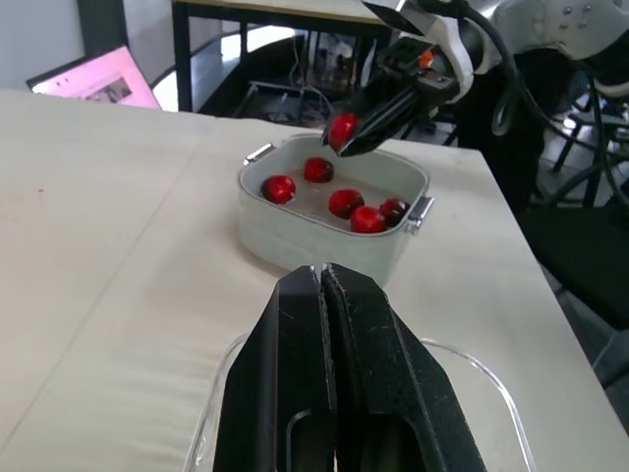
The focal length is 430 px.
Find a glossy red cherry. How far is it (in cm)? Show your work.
Location: (367, 218)
Edges: (351, 220), (384, 220)
Span in the image = 384 - 351 = 33 px
True span: about 2.7 cm
Depth = focal length * true span / span in the image = 430 * 2.7 / 33 = 35.2 cm
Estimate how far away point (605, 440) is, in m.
0.285
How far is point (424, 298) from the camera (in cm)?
37.5
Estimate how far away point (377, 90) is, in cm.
32.8
